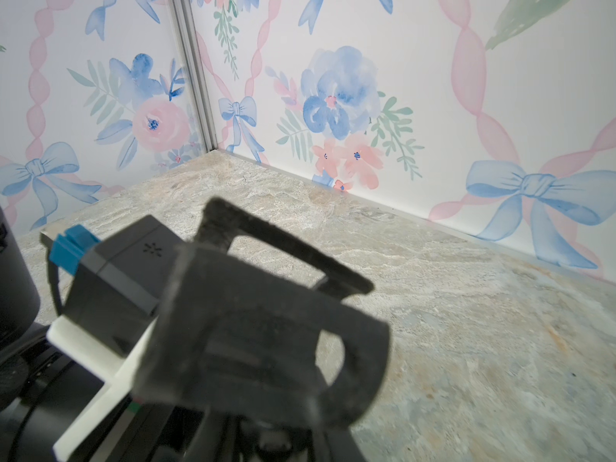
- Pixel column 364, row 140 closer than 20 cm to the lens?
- no
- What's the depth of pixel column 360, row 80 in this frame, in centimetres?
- Looks like 42.4 cm.
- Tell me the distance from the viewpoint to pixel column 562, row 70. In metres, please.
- Roughly 0.309 m.
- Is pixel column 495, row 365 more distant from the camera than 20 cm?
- yes
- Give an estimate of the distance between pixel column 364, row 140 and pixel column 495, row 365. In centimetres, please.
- roughly 34.2 cm
